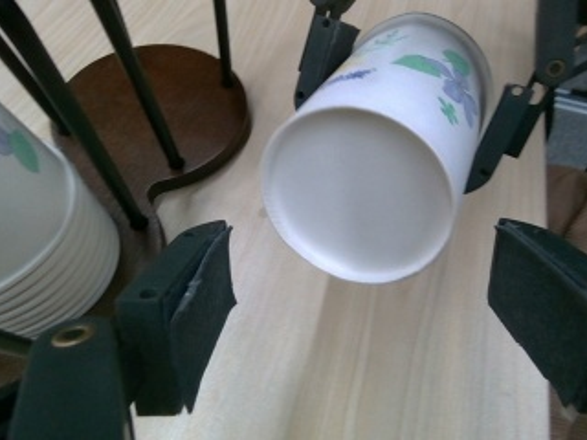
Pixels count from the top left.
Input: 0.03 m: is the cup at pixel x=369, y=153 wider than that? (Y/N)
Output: Y
